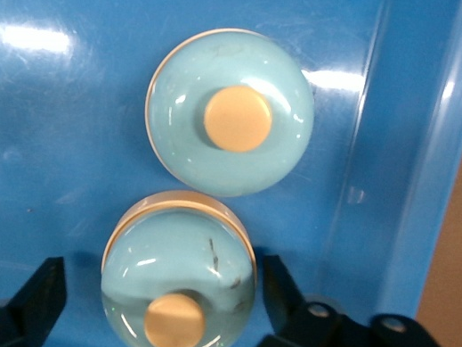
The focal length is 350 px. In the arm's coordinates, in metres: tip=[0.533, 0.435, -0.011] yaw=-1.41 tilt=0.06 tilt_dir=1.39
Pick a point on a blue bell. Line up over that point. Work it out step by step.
Blue bell: at (180, 265)
Going straight down, the gripper lands at: (163, 262)
Gap right in the image ≈ 0.011 m
Gap up in the image ≈ 0.020 m
Image right, in the arm's axes = (cos(yaw), sin(yaw)) = (cos(-1.41), sin(-1.41)) = (0.160, -0.987)
Image up, in the arm's axes = (-sin(yaw), cos(yaw)) = (0.987, 0.160)
Move = gap right · image right + gap up · image up = 0.011 · (0.160, -0.987) + 0.020 · (0.987, 0.160) = (0.022, -0.008) m
Goal = tip + move = (0.533, 0.435) + (0.022, -0.008) = (0.555, 0.427) m
Distance to move = √(0.022² + (-0.008)²) = 0.023 m
Lined up to begin with (within 0.02 m)? 0.023 ≥ 0.02, so no
